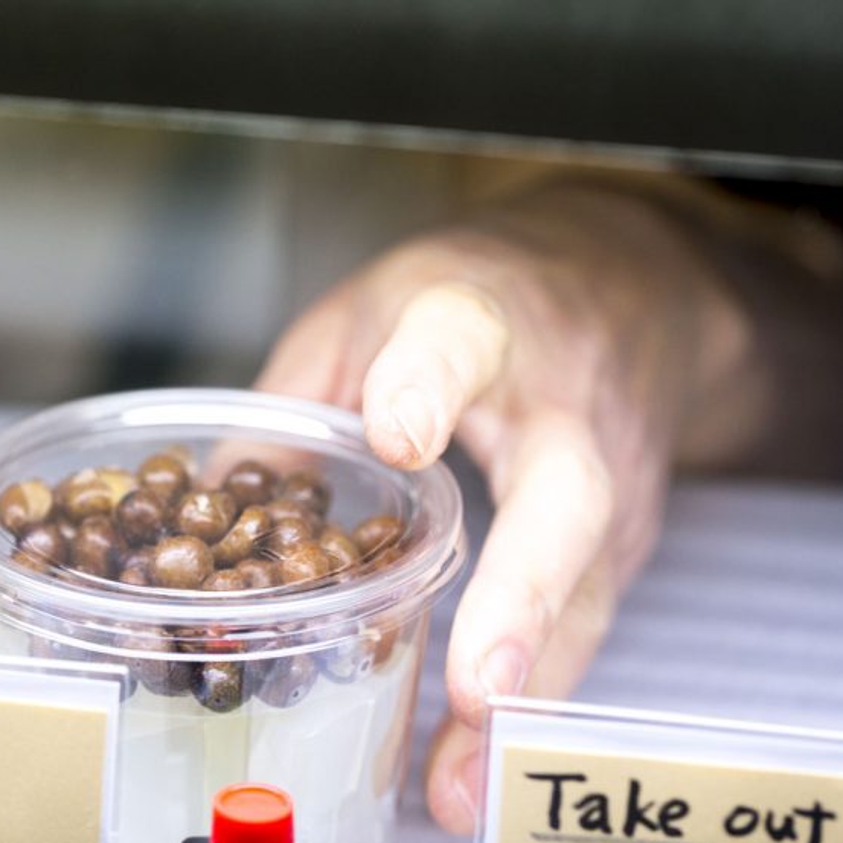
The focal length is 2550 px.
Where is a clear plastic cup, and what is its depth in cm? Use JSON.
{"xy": [244, 630], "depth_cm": 47.5}
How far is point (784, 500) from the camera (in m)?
0.676
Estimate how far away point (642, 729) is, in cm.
43.3
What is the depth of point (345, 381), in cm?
60.6
